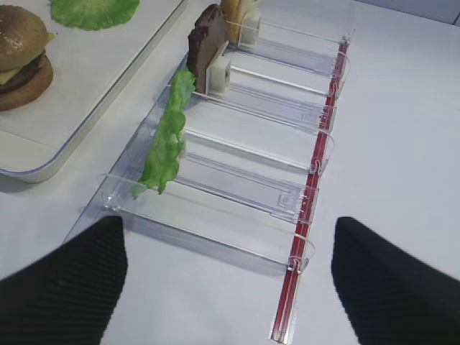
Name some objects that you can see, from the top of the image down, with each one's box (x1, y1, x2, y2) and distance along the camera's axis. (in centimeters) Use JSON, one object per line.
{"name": "white tray", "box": [0, 0, 187, 183], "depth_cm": 40.9}
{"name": "green lettuce leaf", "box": [50, 0, 139, 31], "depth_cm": 46.7}
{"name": "toy hamburger", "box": [0, 5, 53, 111], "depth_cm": 35.5}
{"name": "green lettuce leaf", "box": [139, 69, 195, 194], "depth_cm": 26.7}

